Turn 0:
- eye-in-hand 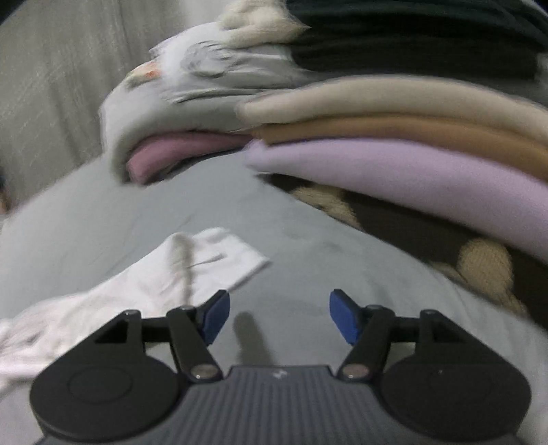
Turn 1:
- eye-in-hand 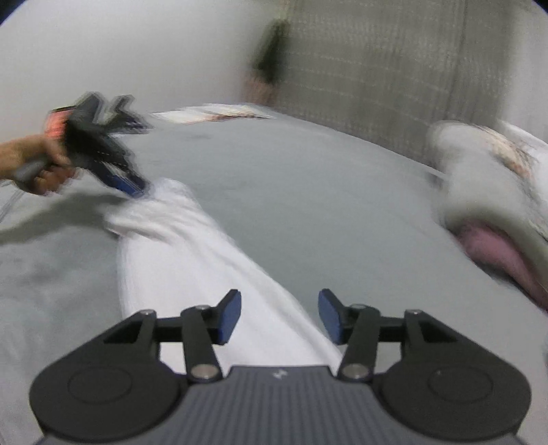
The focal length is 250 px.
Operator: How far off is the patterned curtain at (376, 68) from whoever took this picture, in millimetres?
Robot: 1894
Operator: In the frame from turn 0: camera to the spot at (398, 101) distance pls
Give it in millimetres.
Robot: 152
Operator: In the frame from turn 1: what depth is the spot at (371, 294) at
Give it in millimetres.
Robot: 310
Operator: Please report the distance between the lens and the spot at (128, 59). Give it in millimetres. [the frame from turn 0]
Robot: 1556
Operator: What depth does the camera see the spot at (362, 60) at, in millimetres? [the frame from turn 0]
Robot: 157
